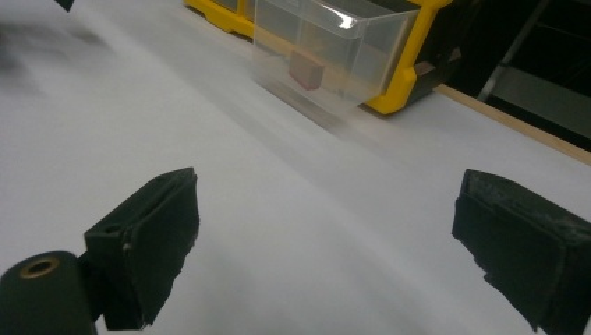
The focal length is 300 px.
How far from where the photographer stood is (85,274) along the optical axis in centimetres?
6.3

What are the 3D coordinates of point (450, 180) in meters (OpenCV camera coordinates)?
(0.133, 0.012, 0.257)

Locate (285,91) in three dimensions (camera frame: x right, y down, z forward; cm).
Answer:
(-1.1, -8.1, 32.6)

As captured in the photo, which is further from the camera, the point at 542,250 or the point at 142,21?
the point at 142,21

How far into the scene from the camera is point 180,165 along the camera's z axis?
214mm

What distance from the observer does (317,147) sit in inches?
10.21

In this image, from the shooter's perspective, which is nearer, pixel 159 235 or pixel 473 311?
pixel 159 235

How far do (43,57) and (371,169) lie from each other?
324mm

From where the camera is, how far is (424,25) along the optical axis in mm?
253

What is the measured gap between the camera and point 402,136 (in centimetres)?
29.9

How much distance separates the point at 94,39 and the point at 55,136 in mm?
180

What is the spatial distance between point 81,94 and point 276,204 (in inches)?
7.82

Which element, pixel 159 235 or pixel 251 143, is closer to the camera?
pixel 159 235

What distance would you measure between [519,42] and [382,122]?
1445mm

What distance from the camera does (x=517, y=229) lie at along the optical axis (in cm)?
6.6

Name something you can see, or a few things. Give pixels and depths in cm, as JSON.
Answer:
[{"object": "small block", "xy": [305, 70], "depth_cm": 25.8}]

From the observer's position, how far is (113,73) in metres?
0.290

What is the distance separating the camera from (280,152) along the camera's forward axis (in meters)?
0.245
